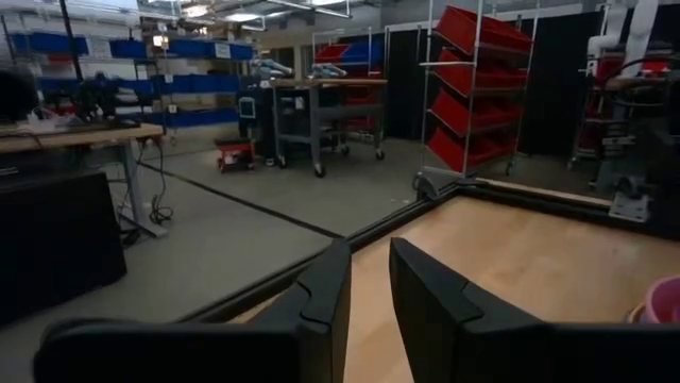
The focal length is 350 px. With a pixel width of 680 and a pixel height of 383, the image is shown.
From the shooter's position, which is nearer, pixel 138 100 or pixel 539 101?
pixel 138 100

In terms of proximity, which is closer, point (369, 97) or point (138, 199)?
point (138, 199)

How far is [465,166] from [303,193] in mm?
1392

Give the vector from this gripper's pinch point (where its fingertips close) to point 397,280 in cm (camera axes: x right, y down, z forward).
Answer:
(0.5, 0.5, -1.4)

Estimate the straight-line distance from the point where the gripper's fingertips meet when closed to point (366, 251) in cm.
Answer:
42.5

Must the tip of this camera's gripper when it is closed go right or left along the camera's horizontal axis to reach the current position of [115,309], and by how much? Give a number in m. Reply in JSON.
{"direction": "left", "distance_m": 1.023}

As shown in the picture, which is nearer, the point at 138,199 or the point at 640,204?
the point at 640,204

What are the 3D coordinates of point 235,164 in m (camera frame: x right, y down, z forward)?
(-1.163, -0.329, 3.728)

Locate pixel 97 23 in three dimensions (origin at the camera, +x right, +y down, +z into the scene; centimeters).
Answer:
(-293.7, -204.2, 407.1)

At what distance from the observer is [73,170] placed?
1.605 metres

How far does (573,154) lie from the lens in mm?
3389

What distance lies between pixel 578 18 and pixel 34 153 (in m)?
4.369

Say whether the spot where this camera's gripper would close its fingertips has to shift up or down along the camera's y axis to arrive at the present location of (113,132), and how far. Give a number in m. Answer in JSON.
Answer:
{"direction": "up", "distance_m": 0.353}

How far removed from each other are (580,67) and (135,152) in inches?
184.36

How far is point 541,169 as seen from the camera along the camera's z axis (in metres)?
3.439

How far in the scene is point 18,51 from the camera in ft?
11.671

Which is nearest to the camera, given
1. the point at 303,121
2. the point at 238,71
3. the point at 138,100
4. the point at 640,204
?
the point at 640,204

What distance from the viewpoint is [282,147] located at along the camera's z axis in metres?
3.613

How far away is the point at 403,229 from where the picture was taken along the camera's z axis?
0.612 m

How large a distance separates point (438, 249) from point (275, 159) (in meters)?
3.247

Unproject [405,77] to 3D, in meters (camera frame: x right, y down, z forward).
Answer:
(0.828, -1.551, 4.537)

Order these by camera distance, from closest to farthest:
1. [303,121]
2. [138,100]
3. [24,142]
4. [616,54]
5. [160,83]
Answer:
[24,142]
[616,54]
[138,100]
[303,121]
[160,83]

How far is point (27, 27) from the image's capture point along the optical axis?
3.575 metres

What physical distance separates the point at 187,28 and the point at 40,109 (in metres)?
3.201

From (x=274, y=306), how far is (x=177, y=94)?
4.920 meters

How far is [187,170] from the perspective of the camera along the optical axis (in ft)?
12.500

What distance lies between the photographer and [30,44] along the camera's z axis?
3.595 m
